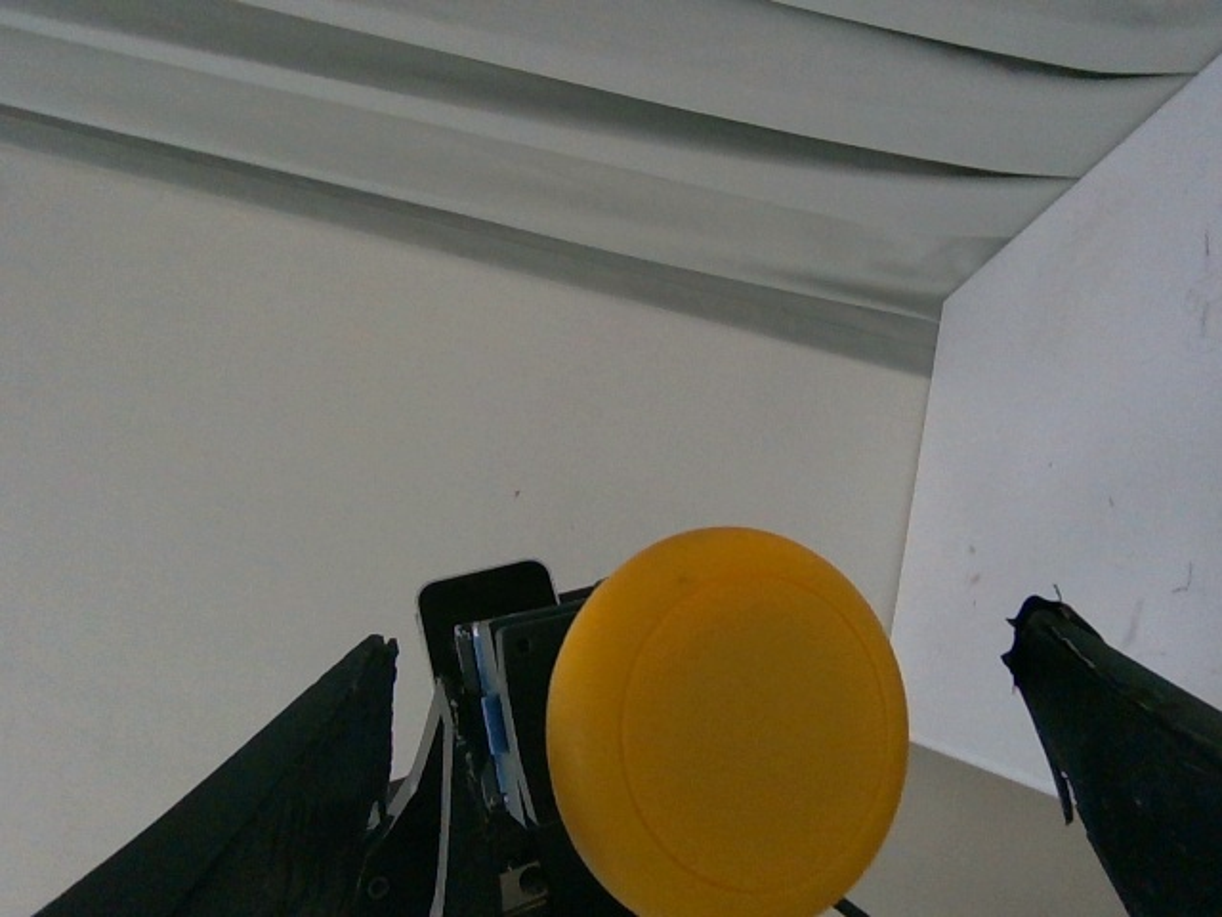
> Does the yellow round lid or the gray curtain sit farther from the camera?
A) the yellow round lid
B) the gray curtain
B
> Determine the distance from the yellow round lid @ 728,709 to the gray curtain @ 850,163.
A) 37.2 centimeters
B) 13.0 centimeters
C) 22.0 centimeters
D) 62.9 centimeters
D
